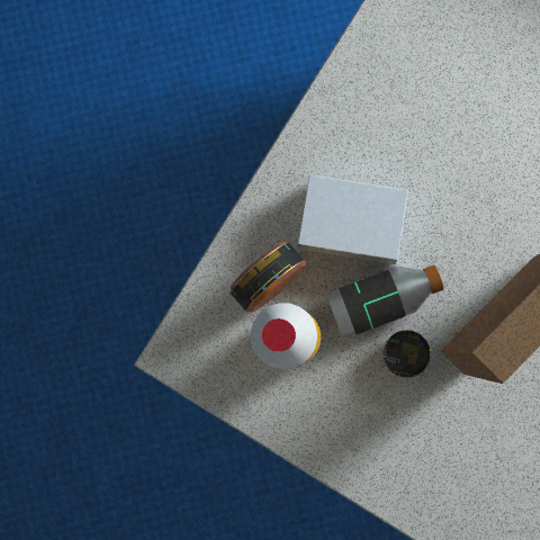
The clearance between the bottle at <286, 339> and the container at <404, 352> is 71 mm.
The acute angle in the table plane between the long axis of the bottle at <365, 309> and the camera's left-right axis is 20°.
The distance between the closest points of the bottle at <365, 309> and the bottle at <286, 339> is 21 mm.
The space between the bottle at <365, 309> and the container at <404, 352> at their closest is 13 mm.
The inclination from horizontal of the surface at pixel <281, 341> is 0°.
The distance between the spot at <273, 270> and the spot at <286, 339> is 143 mm.
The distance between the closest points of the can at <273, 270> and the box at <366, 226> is 5 mm.
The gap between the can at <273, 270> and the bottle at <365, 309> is 37 mm.
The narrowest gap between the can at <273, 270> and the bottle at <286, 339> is 16 mm.
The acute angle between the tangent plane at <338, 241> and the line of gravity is 90°.
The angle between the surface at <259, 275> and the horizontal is 6°.
